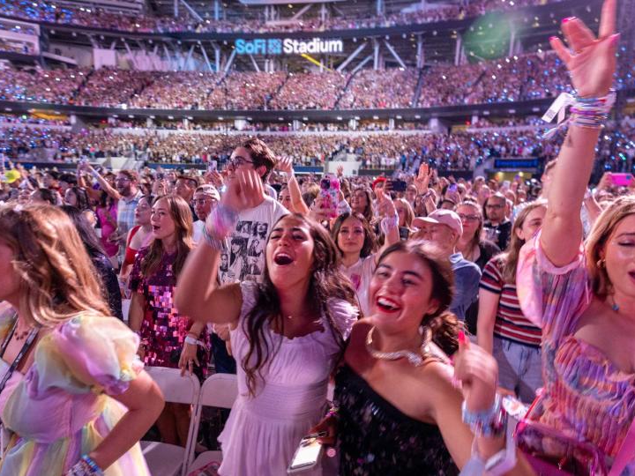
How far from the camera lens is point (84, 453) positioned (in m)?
1.60

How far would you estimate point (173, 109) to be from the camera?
119ft

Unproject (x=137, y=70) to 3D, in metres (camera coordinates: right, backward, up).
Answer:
(-15.76, -40.70, 14.58)

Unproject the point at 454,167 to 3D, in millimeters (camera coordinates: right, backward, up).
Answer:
(6801, -23748, 3487)

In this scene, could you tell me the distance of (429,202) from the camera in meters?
5.68

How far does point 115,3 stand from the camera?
42.6m

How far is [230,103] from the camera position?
122ft

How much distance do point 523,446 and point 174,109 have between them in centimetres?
3833

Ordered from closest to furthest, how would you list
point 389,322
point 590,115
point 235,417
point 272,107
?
1. point 590,115
2. point 389,322
3. point 235,417
4. point 272,107

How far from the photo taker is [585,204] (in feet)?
11.2

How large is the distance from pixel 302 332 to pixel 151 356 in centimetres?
195

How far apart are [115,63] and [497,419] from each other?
4708 cm

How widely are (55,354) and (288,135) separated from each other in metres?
35.5

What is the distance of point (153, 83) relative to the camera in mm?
39331

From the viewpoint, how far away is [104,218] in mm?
7096

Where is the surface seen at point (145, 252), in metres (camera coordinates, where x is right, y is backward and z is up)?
(-1.34, -3.63, -0.11)

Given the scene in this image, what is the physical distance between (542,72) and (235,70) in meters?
27.5

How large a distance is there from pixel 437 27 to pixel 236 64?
19.9 metres

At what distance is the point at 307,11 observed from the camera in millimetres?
43088

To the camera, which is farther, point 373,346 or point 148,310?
point 148,310

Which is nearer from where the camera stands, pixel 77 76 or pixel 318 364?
pixel 318 364

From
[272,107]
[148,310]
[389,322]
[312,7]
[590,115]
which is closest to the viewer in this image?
[590,115]

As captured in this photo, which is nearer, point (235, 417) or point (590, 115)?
point (590, 115)
